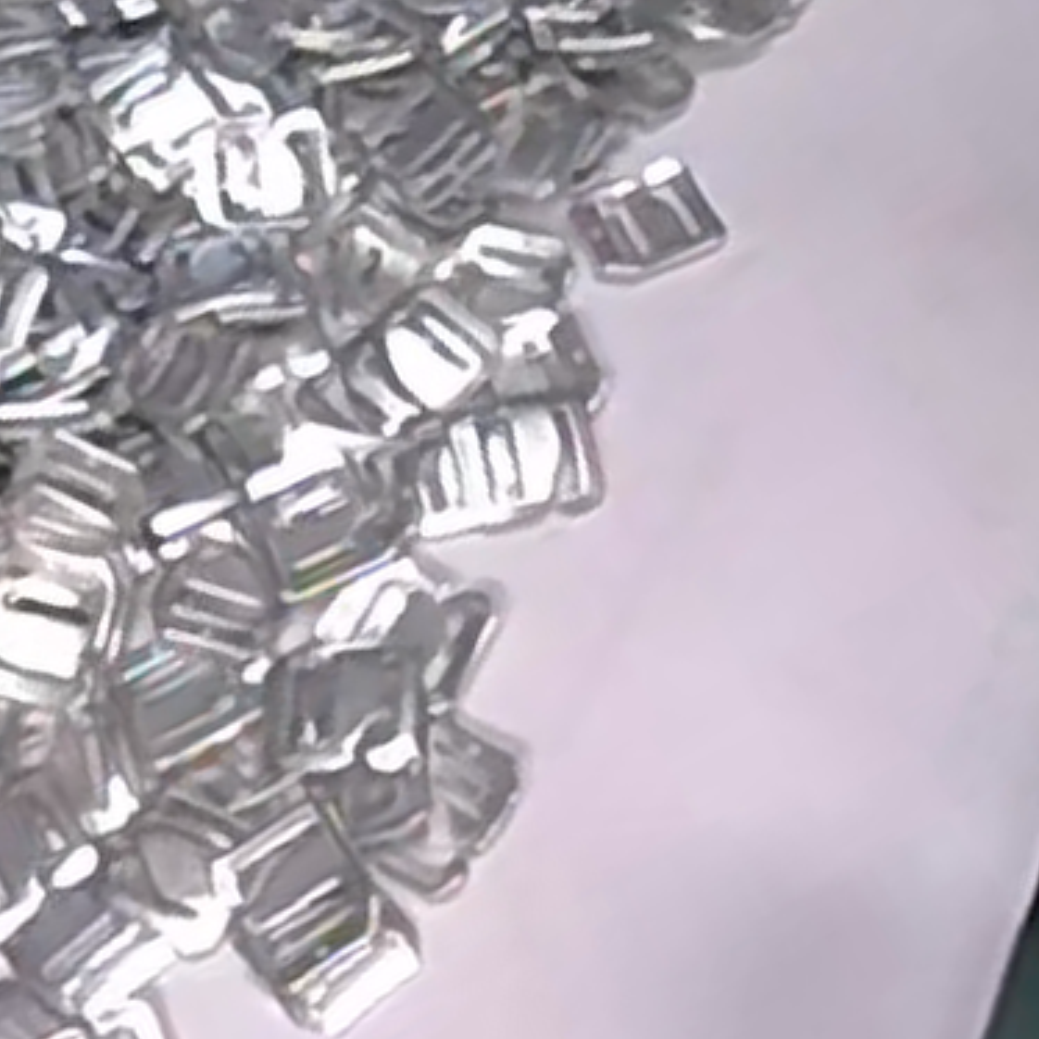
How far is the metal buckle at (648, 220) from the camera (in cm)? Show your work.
Edge pixels: (581, 252), (708, 196)
Actual size ≈ 3.6 cm
Size in pixels = √((708 − 581)² + (252 − 196)²) = 139 px
Focal length ≈ 2070 px
Distance from the camera = focal length × actual size / size in pixels = 2070 × 3.6 / 139 = 53.6 cm
